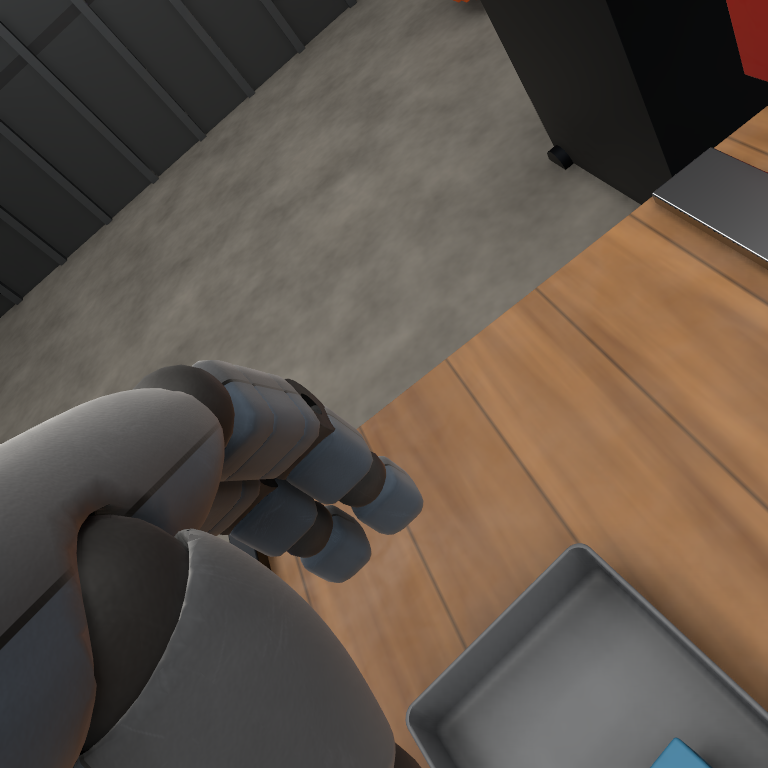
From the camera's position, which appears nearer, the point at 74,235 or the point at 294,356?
the point at 294,356

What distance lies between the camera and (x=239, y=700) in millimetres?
67

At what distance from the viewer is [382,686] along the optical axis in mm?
474

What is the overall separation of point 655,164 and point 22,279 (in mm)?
3997

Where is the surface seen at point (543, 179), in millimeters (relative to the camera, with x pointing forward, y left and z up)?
(2119, -487, 624)

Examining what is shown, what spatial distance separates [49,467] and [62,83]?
4403 mm

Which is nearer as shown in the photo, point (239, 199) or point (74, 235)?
point (239, 199)

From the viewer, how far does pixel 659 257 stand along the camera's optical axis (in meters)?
0.551

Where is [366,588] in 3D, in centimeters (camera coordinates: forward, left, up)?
(52.8, 1.3, -15.5)

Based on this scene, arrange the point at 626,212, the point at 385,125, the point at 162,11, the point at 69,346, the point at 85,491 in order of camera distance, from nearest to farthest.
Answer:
1. the point at 85,491
2. the point at 626,212
3. the point at 385,125
4. the point at 69,346
5. the point at 162,11

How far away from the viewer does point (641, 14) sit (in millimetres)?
1294

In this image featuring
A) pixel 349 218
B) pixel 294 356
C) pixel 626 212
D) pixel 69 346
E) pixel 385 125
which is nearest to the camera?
pixel 626 212

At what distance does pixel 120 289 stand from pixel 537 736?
3535mm

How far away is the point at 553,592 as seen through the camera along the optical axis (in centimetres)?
42.3

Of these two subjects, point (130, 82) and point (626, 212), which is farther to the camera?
point (130, 82)

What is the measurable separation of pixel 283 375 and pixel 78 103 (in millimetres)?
2566

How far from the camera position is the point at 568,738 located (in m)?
0.388

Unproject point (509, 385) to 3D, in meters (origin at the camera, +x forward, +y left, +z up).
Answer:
(0.563, -0.102, -0.001)

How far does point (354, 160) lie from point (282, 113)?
1.015 metres

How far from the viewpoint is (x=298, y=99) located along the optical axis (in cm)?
366.6

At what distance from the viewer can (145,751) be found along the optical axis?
0.064 meters

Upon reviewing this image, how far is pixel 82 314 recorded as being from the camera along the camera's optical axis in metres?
3.656

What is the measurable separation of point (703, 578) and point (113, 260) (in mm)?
3931
